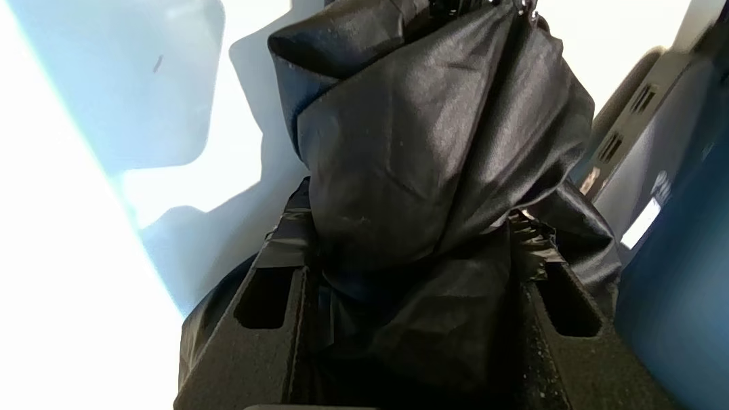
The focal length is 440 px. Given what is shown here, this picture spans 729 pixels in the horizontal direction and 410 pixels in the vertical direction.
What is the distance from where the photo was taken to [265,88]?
0.125 m

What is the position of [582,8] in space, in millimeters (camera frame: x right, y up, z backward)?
(86, 78, -174)

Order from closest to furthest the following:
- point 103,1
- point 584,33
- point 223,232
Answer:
point 103,1 → point 223,232 → point 584,33

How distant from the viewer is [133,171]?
0.391 feet

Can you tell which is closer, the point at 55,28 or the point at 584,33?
the point at 55,28

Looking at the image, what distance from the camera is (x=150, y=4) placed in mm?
100

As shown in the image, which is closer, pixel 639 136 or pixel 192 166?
pixel 192 166

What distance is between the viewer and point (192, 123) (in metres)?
0.119

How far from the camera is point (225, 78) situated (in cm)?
11.7

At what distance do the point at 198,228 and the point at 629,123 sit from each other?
0.194 metres

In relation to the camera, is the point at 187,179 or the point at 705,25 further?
the point at 705,25

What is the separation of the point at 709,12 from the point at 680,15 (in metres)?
0.023

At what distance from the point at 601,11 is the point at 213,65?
0.158 meters

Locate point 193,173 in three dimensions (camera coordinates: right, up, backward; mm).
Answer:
(-50, 9, -127)

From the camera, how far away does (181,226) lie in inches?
5.37

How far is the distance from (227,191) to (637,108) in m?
0.188

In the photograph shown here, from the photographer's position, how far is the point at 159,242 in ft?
0.453

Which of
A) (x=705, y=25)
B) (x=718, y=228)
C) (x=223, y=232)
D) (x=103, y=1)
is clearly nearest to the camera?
(x=103, y=1)

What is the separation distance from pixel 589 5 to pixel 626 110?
0.058 metres

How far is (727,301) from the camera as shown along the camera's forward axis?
1.217 feet

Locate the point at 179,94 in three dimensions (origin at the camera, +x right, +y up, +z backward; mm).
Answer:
(-48, 29, -114)

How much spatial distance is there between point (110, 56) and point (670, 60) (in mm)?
226

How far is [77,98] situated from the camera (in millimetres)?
109
